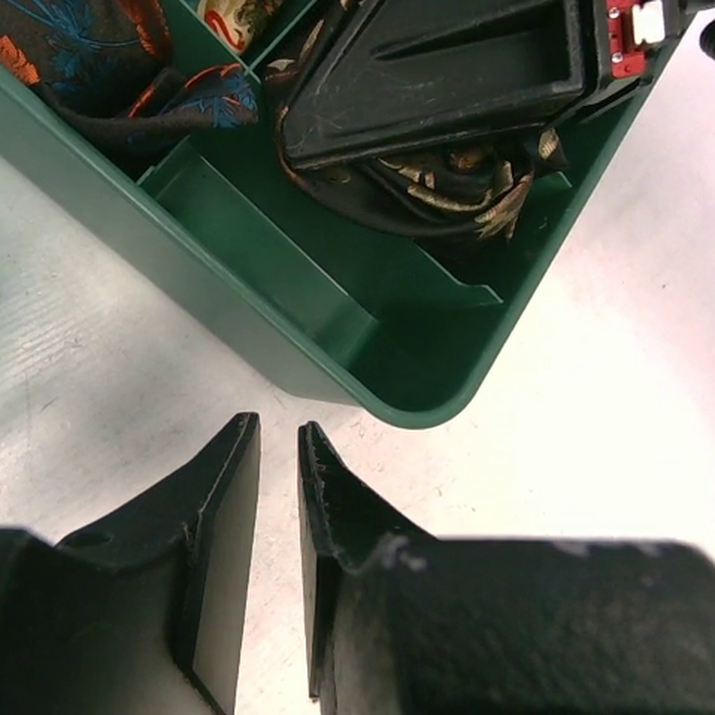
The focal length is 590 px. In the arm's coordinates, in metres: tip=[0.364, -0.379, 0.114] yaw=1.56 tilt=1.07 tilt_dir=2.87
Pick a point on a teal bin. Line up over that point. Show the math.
Teal bin: pixel (338, 308)
Where the gripper would land: (187, 432)
Gap right in the image ≈ 0.064 m
Gap up in the image ≈ 0.056 m
Image right, in the arm's axes = (cos(yaw), sin(yaw)) = (cos(1.56), sin(1.56)) = (0.011, 1.000)
Image up, in the arm's axes = (-sin(yaw), cos(yaw)) = (-1.000, 0.011)
Move = gap right × image right + gap up × image up = 0.064 × (0.011, 1.000) + 0.056 × (-1.000, 0.011) = (-0.055, 0.065) m
Target = tip + move = (0.364, -0.379) + (-0.055, 0.065) = (0.309, -0.314) m
Distance to move = √((-0.055)² + 0.065²) = 0.085 m
Lined up to begin with (within 0.02 m)? 0.085 ≥ 0.02, so no
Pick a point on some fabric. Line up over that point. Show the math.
Fabric: pixel (93, 57)
Where the gripper would land: (187, 432)
Gap right in the image ≈ -0.048 m
Gap up in the image ≈ 0.110 m
Image right, in the arm's axes = (cos(yaw), sin(yaw)) = (cos(1.56), sin(1.56)) = (0.011, 1.000)
Image up, in the arm's axes = (-sin(yaw), cos(yaw)) = (-1.000, 0.011)
Move = gap right × image right + gap up × image up = -0.048 × (0.011, 1.000) + 0.110 × (-1.000, 0.011) = (-0.111, -0.047) m
Target = tip + move = (0.364, -0.379) + (-0.111, -0.047) = (0.253, -0.426) m
Distance to move = √((-0.111)² + (-0.047)²) = 0.121 m
Lined up to begin with (within 0.02 m)? 0.121 ≥ 0.02, so no
